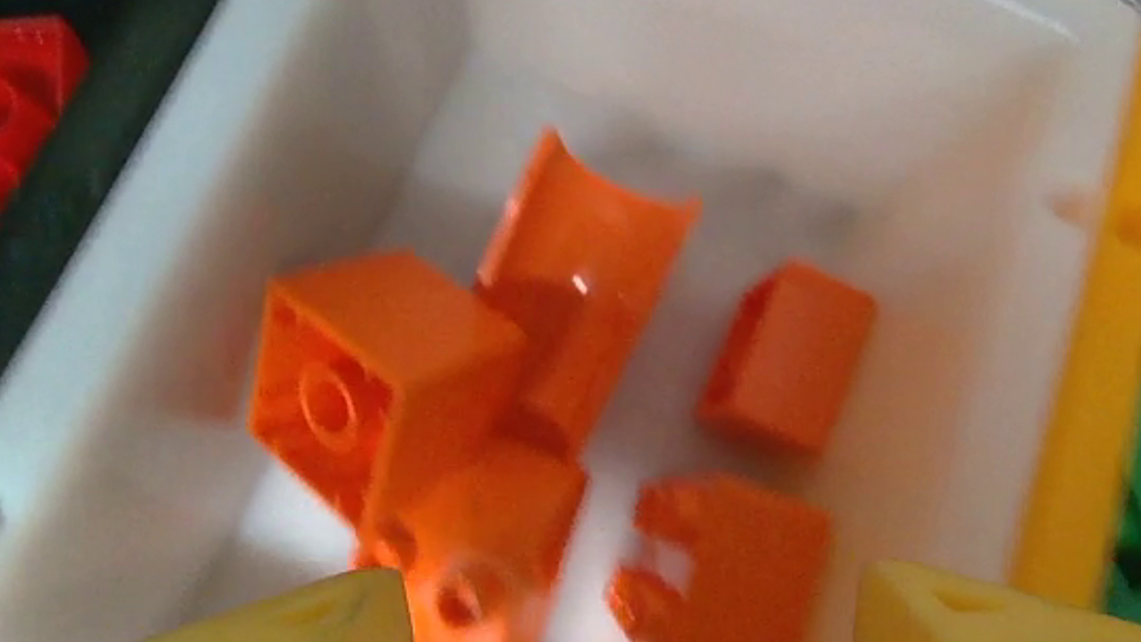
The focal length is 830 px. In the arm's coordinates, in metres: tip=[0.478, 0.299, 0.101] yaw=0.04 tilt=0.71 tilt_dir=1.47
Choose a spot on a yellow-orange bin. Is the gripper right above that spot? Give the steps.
Yellow-orange bin: at (1116, 333)
Where the gripper would land: (585, 565)
Offset right in the image ≈ 0.066 m
Offset up in the image ≈ 0.032 m
Image right, in the arm's axes = (cos(yaw), sin(yaw)) = (cos(0.04), sin(0.04)) = (0.999, 0.040)
Image up, in the arm's axes = (-sin(yaw), cos(yaw)) = (-0.040, 0.999)
Move = offset right × image right + offset up × image up = 0.066 × (0.999, 0.040) + 0.032 × (-0.040, 0.999) = (0.065, 0.035) m
New position = tip + move = (0.478, 0.299) + (0.065, 0.035) = (0.543, 0.334) m
Length of the move = √(0.065² + 0.035²) = 0.074 m
Lined up (within 0.02 m)? 0.074 ≥ 0.02, so no
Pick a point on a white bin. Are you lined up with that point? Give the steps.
White bin: at (788, 15)
Where the gripper would land: (585, 565)
Offset right in the image ≈ 0.031 m
Offset up in the image ≈ 0.090 m
Image right, in the arm's axes = (cos(yaw), sin(yaw)) = (cos(0.04), sin(0.04)) = (0.999, 0.040)
Image up, in the arm's axes = (-sin(yaw), cos(yaw)) = (-0.040, 0.999)
Move = offset right × image right + offset up × image up = 0.031 × (0.999, 0.040) + 0.090 × (-0.040, 0.999) = (0.027, 0.091) m
New position = tip + move = (0.478, 0.299) + (0.027, 0.091) = (0.505, 0.390) m
Length of the move = √(0.027² + 0.091²) = 0.095 m
Lined up (within 0.02 m)? 0.095 ≥ 0.02, so no
